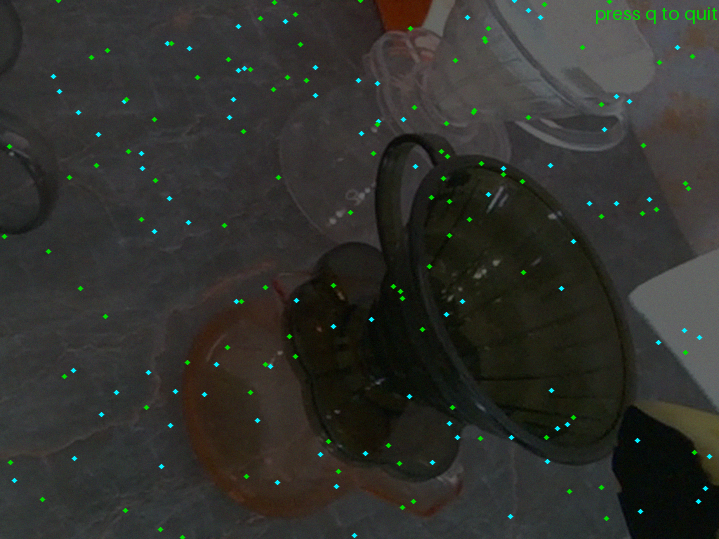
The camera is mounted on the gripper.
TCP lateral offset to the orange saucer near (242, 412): 16mm left
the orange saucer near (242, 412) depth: 327mm
